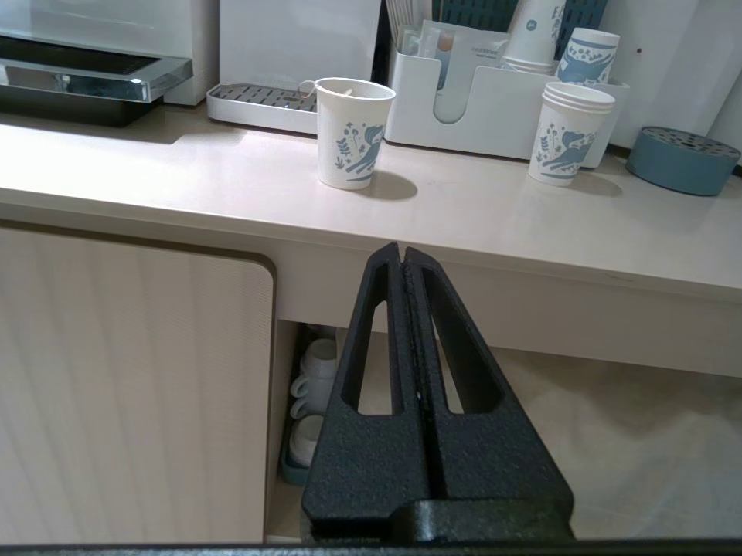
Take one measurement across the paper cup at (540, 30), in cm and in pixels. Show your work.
True size ~ 6.0 cm
Opposite edges: (510, 24), (558, 34)
Size in the image = sqrt((558 - 510)**2 + (34 - 24)**2) = 49 px
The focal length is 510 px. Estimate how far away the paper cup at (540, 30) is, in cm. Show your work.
Depth = focal length * true size / size in the image = 510 * 6.0 / 49 = 62.4 cm
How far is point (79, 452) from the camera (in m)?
0.582
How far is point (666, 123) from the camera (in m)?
0.693
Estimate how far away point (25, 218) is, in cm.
42.0
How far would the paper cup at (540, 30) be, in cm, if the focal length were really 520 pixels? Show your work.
Depth = focal length * true size / size in the image = 520 * 6.0 / 49 = 63.7 cm
